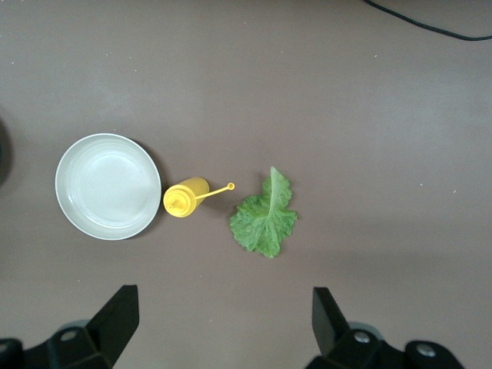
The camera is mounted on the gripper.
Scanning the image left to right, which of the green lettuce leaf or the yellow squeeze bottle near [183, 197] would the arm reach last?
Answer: the green lettuce leaf
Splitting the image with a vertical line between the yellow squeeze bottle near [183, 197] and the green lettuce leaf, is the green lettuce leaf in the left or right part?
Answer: right
